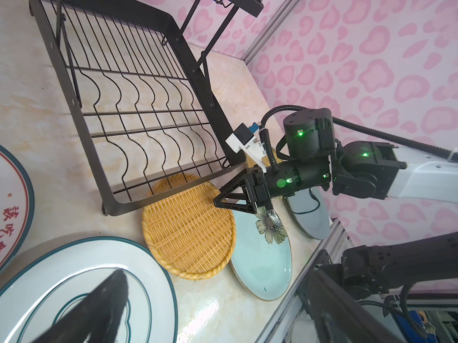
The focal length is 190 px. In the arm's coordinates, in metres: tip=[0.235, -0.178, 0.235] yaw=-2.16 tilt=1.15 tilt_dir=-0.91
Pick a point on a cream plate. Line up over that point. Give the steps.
Cream plate: pixel (50, 286)
Spot straight below the gripper: (113, 298)
Gap right in the picture ≈ -0.070 m
Gap up in the picture ≈ 0.009 m
Picture right, in the arm's axes = (cos(yaw), sin(yaw)) = (cos(-2.16), sin(-2.16)) = (-0.556, -0.831)
Picture up, in the arm's axes = (-sin(yaw), cos(yaw)) = (0.831, -0.556)
Move = gap right × picture right + gap up × picture up = -0.070 × (-0.556, -0.831) + 0.009 × (0.831, -0.556) = (0.046, 0.053) m
Goal = tip + move = (0.235, -0.178) + (0.046, 0.053) = (0.281, -0.125) m
Distance to move = √(0.046² + 0.053²) = 0.070 m
Lined up before moving (within 0.02 m)? 0.070 ≥ 0.02, so no
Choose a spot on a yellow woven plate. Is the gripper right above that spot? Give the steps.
Yellow woven plate: pixel (189, 230)
Spot straight below the gripper: (113, 298)
Gap right in the picture ≈ 0.097 m
Gap up in the picture ≈ 0.095 m
Picture right, in the arm's axes = (cos(yaw), sin(yaw)) = (cos(-2.16), sin(-2.16)) = (-0.556, -0.831)
Picture up, in the arm's axes = (-sin(yaw), cos(yaw)) = (0.831, -0.556)
Move = gap right × picture right + gap up × picture up = 0.097 × (-0.556, -0.831) + 0.095 × (0.831, -0.556) = (0.025, -0.133) m
Goal = tip + move = (0.235, -0.178) + (0.025, -0.133) = (0.260, -0.311) m
Distance to move = √(0.025² + (-0.133)²) = 0.135 m
Lined up (within 0.02 m)? 0.135 ≥ 0.02, so no
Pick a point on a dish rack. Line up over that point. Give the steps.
Dish rack: pixel (153, 127)
Spot straight below the gripper: (113, 298)
Gap right in the picture ≈ 0.002 m
Gap up in the picture ≈ 0.278 m
Picture right, in the arm's axes = (cos(yaw), sin(yaw)) = (cos(-2.16), sin(-2.16)) = (-0.556, -0.831)
Picture up, in the arm's axes = (-sin(yaw), cos(yaw)) = (0.831, -0.556)
Move = gap right × picture right + gap up × picture up = 0.002 × (-0.556, -0.831) + 0.278 × (0.831, -0.556) = (0.230, -0.156) m
Goal = tip + move = (0.235, -0.178) + (0.230, -0.156) = (0.465, -0.334) m
Distance to move = √(0.230² + (-0.156)²) = 0.278 m
Lined up before moving (within 0.02 m)? 0.278 ≥ 0.02, so no
